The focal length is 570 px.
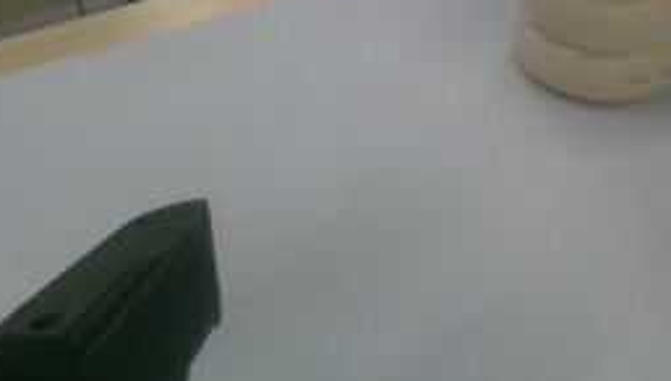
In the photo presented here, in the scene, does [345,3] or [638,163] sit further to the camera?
[345,3]

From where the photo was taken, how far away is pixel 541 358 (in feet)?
0.671

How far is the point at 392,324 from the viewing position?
0.223 metres

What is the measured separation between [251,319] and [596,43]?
0.214 m

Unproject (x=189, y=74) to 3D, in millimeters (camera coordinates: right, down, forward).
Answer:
(-88, -71, 363)

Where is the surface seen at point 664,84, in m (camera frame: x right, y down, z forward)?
(0.179, -0.058, 0.288)

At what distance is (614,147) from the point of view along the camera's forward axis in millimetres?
278

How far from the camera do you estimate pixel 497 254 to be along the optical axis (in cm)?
24.0

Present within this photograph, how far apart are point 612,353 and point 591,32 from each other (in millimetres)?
161

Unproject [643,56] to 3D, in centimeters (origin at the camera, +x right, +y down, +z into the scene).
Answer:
(16.0, -7.0, 27.6)

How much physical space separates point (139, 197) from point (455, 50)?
0.672 feet

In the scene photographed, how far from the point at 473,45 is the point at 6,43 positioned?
34.4 cm

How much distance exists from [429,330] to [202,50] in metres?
0.249

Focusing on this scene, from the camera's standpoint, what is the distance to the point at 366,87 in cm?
33.6

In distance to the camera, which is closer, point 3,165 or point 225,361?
point 225,361

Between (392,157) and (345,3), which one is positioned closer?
(392,157)

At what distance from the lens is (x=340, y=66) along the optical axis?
35.4cm

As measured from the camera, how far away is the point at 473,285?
23.1 centimetres

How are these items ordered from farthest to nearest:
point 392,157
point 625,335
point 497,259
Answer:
1. point 392,157
2. point 497,259
3. point 625,335

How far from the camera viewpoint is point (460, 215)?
0.259 metres

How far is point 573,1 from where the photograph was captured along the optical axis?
0.271 metres

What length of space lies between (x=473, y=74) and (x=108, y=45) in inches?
10.62

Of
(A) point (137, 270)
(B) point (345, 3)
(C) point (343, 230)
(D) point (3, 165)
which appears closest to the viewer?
(A) point (137, 270)
